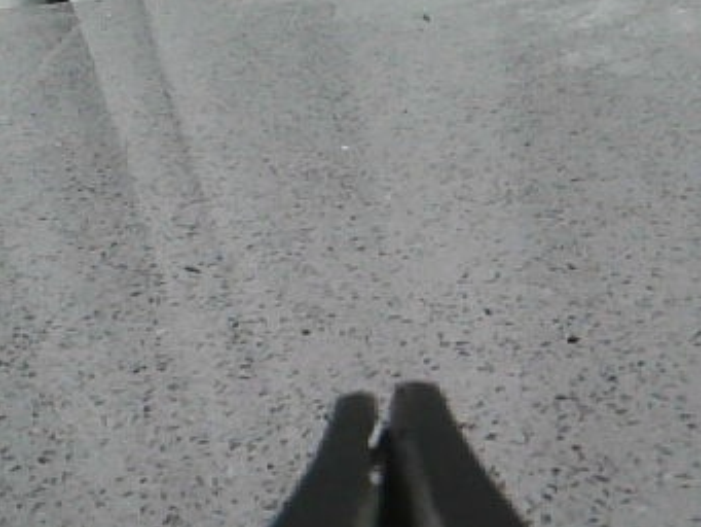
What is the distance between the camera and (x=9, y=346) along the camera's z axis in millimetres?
303

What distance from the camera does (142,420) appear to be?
0.265m

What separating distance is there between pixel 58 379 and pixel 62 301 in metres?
0.043

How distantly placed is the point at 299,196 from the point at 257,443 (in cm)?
13.4

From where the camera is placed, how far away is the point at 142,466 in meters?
0.250

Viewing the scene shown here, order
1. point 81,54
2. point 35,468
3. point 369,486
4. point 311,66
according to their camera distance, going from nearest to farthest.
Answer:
point 369,486 → point 35,468 → point 311,66 → point 81,54

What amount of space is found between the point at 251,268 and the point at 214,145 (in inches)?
4.31

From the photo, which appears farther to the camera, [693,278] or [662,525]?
[693,278]

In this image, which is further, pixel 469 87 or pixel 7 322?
pixel 469 87

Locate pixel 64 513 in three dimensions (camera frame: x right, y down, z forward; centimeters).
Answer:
(-6.5, 5.6, 23.9)

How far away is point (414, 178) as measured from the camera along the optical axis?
36.9 centimetres

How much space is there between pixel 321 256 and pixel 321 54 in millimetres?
205

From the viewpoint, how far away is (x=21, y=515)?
0.240m

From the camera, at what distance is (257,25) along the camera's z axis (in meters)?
0.560

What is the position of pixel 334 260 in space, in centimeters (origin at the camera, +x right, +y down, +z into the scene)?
(-0.5, -0.1, 32.4)

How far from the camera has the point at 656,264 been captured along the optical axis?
298mm

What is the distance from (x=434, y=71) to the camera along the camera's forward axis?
464mm

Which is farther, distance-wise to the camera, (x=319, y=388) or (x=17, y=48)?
(x=17, y=48)

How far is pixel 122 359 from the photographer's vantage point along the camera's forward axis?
11.43 inches

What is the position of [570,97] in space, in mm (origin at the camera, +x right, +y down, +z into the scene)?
(92, -69, 417)

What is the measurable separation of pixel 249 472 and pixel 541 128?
0.678ft

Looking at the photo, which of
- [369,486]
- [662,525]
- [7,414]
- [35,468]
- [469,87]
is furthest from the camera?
[469,87]

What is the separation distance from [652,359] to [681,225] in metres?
0.072
